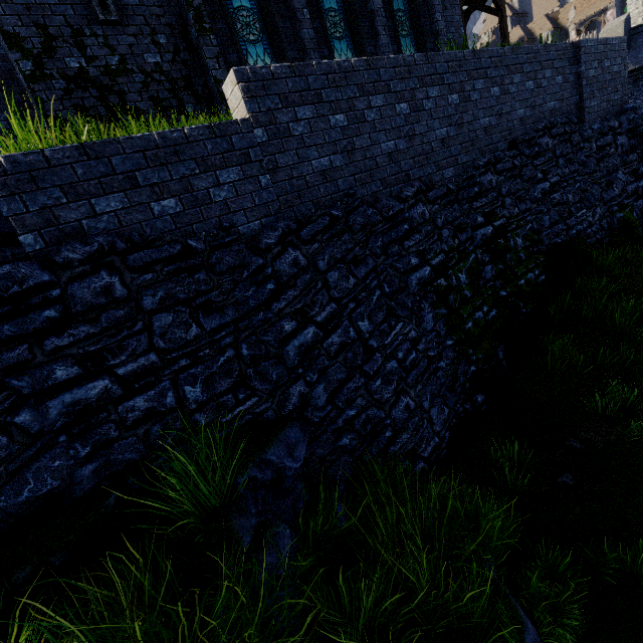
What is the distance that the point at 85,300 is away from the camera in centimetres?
353

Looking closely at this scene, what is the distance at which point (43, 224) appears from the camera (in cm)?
343

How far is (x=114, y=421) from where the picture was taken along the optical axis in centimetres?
363

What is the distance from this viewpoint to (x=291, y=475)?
13.0 feet

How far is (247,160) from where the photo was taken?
4473mm

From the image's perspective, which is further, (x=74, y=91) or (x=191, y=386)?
(x=74, y=91)

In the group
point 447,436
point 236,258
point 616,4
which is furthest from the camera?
point 616,4

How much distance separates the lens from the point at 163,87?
25.5ft

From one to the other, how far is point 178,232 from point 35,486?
3.09 m

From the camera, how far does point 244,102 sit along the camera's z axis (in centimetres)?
438

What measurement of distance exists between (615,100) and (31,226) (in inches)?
599

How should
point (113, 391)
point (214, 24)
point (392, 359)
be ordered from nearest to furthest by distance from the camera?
point (113, 391) < point (392, 359) < point (214, 24)

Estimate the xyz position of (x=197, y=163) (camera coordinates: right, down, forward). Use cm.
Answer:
(-160, -204, 414)

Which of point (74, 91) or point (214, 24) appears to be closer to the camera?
point (74, 91)

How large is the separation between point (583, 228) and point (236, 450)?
33.9ft

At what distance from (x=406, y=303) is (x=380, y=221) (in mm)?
1529

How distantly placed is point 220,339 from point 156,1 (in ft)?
28.7

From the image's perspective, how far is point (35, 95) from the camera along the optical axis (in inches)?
261

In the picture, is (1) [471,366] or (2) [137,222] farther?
(1) [471,366]

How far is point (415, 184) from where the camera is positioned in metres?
6.09

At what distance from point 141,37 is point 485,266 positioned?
944cm

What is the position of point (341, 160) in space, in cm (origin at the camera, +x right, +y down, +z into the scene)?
(32, -264, 525)

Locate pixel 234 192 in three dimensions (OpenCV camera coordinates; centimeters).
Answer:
(-120, -178, 443)
